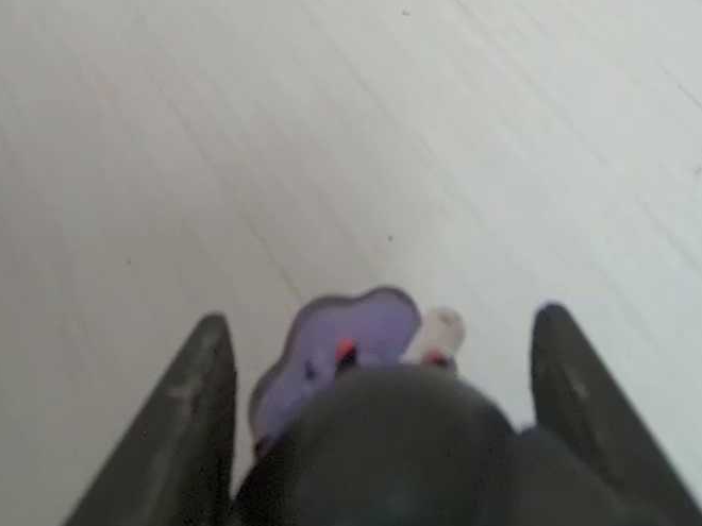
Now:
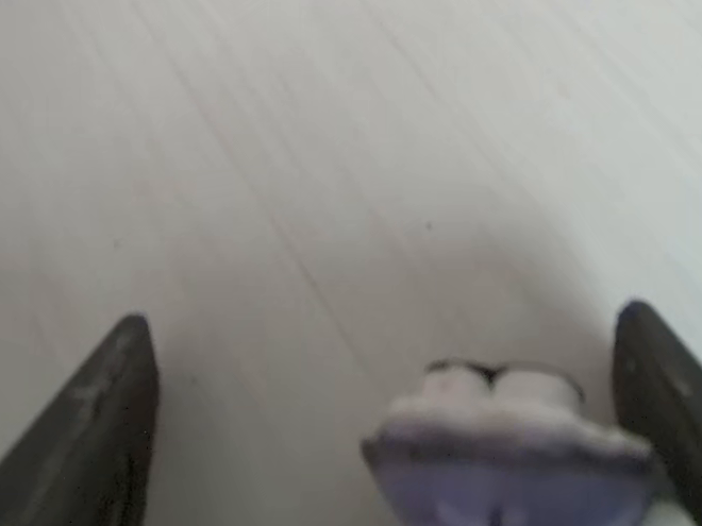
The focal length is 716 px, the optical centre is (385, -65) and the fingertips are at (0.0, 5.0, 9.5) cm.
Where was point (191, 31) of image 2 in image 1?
[189, 78]
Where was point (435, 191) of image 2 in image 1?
[396, 210]
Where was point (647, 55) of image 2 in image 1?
[575, 86]
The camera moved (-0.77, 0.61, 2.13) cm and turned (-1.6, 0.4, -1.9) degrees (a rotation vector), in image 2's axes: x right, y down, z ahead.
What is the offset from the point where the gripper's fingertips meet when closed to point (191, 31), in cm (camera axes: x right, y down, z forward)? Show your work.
Same point in image 1: (189, 78)
Lens distortion: small, but non-square pixels can throw off triangulation
Depth ≈ 11.8 cm
Right of the camera = (x - centre x) × depth / focal length = (191 - 385) × 11.8 / 716 = -3.2 cm
Down from the camera = (y - centre y) × depth / focal length = (31 - (-65)) × 11.8 / 716 = 1.6 cm
Offset = (right, down, depth) - fingertips = (-3.2, 1.6, 11.8) - (0.0, 5.0, 9.5) = (-3.2, -3.4, 2.3) cm
Would the fingertips close on that exact spot? no
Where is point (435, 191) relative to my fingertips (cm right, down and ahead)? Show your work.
Same point in image 1: (396, 210)
Lens distortion: small
Without the rotation = (396, 210) rotated by (1.6, -0.4, 1.9) degrees = (382, 187)
Parallax in x = 382 - 435 = -53 px
Pixels from centre = 382 - 385 = -3 px
Depth = (focal length × move right - pixels from centre × move ahead) / parallax = (716 × (-0.77) - (-3) × 2.13) / (-53) = (-551.32 - (-6.39)) / (-53) = -544.93 / (-53) = 10.3 cm
Right of the camera ≈ 0.7 cm
Down from the camera ≈ 3.5 cm
Offset = (right, down, depth) - fingertips = (0.7, 3.5, 10.3) - (0.0, 5.0, 9.5) = (0.7, -1.5, 0.8) cm
Would the fingertips close on that exact spot? maybe
